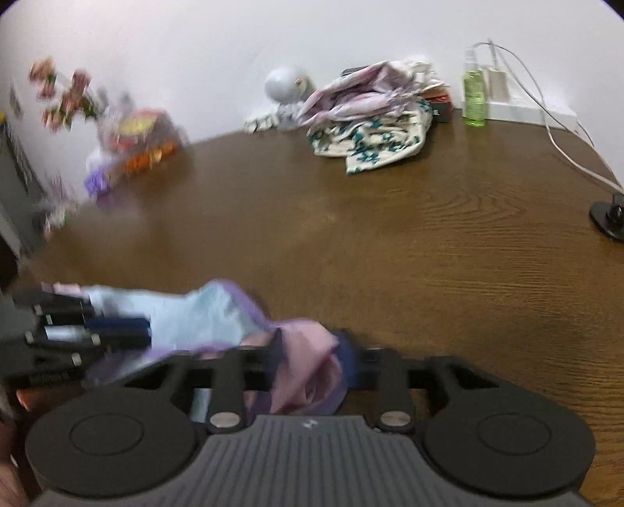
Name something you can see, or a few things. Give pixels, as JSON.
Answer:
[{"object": "garment", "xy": [308, 363]}]

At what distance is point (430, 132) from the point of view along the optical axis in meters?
0.38

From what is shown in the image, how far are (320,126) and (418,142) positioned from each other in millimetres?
130

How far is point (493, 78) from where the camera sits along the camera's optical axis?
32.0cm

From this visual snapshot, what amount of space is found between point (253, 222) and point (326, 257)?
0.11m

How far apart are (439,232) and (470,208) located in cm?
4.9

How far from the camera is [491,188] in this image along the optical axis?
24.9 cm

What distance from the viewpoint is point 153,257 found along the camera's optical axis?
12.91 inches

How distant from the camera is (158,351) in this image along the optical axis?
202 mm

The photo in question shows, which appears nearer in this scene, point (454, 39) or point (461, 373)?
point (461, 373)

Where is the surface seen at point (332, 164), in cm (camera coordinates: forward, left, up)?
(36.8, -2.5, 13.4)

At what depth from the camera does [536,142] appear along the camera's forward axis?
0.972ft

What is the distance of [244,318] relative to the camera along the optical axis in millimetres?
190

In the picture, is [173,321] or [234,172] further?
[234,172]

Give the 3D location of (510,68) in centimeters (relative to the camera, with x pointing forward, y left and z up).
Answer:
(32.1, -33.7, 33.7)

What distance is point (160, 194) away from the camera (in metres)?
0.50

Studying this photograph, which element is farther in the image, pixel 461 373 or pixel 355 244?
pixel 355 244

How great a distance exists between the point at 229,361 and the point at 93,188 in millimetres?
1015
